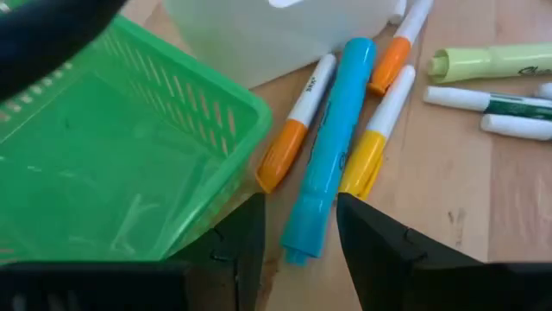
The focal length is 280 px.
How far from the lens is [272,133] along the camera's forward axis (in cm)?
15.1

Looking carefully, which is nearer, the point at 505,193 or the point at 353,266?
the point at 353,266

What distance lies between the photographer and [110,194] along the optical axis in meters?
0.141

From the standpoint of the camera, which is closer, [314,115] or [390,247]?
[390,247]

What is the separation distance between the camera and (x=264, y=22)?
131mm

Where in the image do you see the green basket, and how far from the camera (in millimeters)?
(121,164), 147 millimeters

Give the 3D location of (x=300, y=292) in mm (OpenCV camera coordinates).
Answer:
(10, 58, 121)

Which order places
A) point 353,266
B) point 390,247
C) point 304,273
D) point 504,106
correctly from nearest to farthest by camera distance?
point 390,247 < point 353,266 < point 304,273 < point 504,106

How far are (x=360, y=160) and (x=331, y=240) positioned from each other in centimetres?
4.1

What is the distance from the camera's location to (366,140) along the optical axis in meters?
0.141

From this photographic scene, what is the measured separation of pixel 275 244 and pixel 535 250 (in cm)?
11.7

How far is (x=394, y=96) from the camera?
15.1 centimetres

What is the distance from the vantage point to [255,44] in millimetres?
139

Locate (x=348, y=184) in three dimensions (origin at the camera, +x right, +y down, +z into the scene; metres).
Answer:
(0.033, 0.012, 0.134)

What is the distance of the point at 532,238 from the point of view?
127 mm

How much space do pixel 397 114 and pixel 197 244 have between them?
12.6cm

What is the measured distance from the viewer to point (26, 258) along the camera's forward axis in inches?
5.08

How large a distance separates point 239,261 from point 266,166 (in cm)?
7.8
